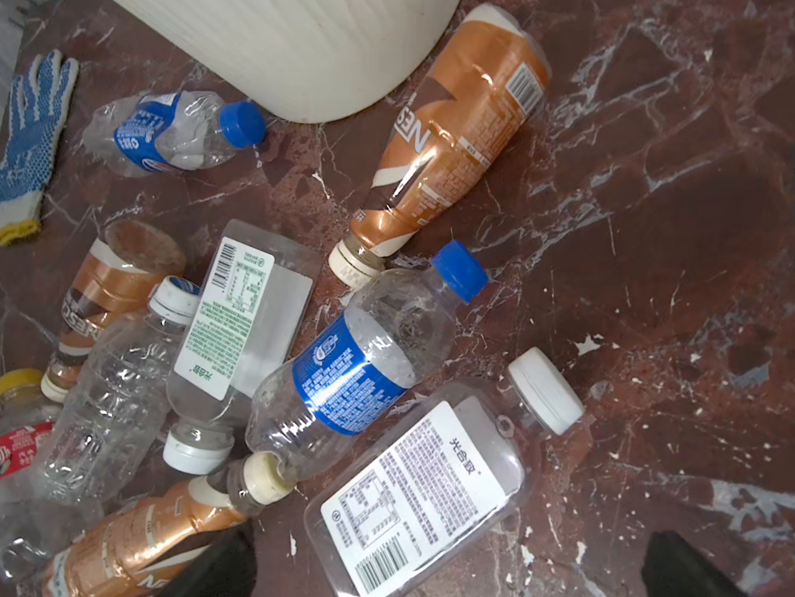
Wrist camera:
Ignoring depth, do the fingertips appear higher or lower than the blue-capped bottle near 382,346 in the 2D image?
In the 2D image, the fingertips appear lower than the blue-capped bottle near 382,346.
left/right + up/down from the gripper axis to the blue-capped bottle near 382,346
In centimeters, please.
Shift 2.9 centimeters left and 2.7 centimeters down.
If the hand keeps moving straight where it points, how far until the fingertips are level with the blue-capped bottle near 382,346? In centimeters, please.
I'd say 12.6 centimeters.
